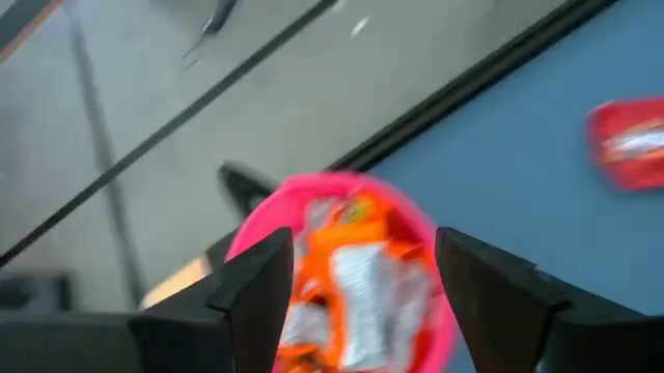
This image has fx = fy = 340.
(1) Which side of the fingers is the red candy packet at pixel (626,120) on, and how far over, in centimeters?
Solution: 21.4 centimeters to the right.
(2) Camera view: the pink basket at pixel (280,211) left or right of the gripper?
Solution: Left.
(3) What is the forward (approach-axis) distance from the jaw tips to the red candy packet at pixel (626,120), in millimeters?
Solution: 163 millimeters.
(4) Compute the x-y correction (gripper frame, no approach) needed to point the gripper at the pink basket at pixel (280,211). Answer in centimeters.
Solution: 4.8 centimeters to the left and 4.0 centimeters down.
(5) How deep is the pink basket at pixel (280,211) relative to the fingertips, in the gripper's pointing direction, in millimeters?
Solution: 120 millimeters.
